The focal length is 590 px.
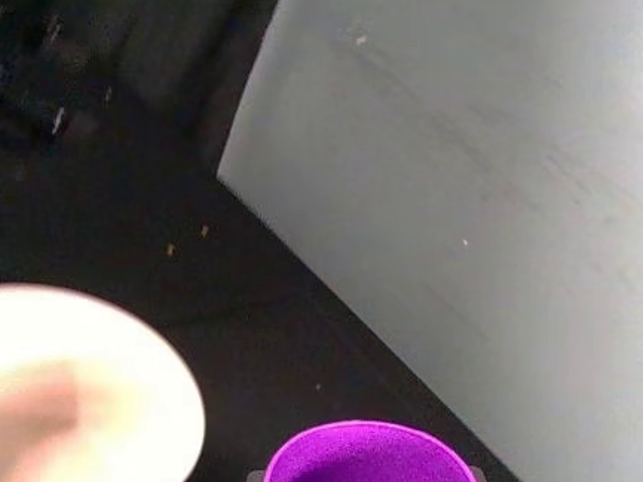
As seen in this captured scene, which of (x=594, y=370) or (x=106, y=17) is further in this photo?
(x=106, y=17)

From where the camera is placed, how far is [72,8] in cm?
88.5

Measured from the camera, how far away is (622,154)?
0.699 meters

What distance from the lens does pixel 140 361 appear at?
0.306m

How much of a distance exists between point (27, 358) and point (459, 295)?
63.9cm

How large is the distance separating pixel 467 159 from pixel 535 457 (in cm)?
42.1

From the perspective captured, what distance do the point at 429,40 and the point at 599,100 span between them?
0.818 ft

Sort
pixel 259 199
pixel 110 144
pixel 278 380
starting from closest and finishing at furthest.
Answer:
pixel 278 380, pixel 110 144, pixel 259 199

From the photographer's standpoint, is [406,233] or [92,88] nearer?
[92,88]

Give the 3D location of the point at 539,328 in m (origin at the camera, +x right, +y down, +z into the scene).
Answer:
(0.289, 0.117, 0.767)

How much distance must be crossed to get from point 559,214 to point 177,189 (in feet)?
1.549

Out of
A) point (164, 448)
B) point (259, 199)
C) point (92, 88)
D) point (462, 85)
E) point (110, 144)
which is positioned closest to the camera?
point (164, 448)

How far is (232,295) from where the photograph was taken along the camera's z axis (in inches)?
20.00

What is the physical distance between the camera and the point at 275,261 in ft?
1.925

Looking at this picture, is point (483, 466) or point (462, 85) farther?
point (462, 85)

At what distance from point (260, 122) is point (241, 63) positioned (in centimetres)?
13.1

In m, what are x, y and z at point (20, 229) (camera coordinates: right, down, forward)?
(-0.233, -0.009, 0.451)

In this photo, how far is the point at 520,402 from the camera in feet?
2.585

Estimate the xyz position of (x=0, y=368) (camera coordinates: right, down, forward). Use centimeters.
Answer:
(-16.1, 6.4, 29.0)

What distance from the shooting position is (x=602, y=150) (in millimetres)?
713

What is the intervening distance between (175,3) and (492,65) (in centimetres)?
49.5

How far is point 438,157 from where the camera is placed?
0.840 m

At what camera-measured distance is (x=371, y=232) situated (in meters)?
0.915
